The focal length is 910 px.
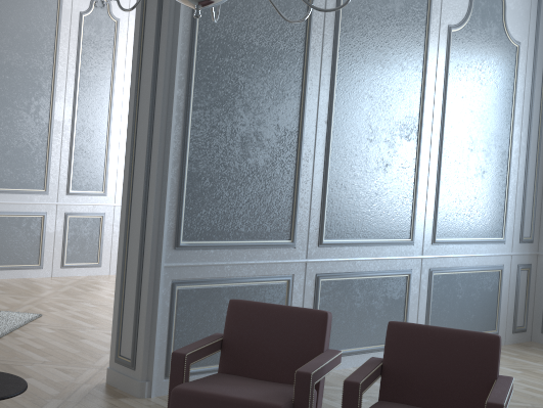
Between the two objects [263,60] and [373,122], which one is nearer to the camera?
[263,60]

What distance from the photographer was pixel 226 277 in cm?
485

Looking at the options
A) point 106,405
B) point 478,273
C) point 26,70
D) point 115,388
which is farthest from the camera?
point 26,70

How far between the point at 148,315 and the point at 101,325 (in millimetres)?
1806

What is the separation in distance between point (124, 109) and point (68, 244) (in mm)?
1354

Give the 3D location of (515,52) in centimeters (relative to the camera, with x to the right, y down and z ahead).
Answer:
(174, -108, 636)

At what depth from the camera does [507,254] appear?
6.49 metres

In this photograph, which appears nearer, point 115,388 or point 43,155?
point 115,388

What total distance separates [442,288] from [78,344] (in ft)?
7.79

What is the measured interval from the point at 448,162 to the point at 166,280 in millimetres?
2289

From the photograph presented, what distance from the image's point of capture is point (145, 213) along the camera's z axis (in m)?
4.57

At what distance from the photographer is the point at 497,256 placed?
6421mm

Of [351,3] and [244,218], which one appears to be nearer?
[244,218]

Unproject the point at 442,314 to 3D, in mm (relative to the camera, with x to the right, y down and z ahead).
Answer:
(1141, 735, 6069)

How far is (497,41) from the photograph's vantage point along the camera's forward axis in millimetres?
6210

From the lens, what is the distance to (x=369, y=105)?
17.8 ft

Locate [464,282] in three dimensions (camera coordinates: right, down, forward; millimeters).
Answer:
(1322, 537, 6201)

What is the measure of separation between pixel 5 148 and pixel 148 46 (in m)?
3.63

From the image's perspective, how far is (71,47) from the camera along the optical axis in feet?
26.6

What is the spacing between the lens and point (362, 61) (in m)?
5.36

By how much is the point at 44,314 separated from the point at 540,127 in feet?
12.6

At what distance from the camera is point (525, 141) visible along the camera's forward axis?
21.4ft

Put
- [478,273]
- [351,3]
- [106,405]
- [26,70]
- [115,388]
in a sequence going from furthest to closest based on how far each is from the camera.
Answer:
1. [26,70]
2. [478,273]
3. [351,3]
4. [115,388]
5. [106,405]
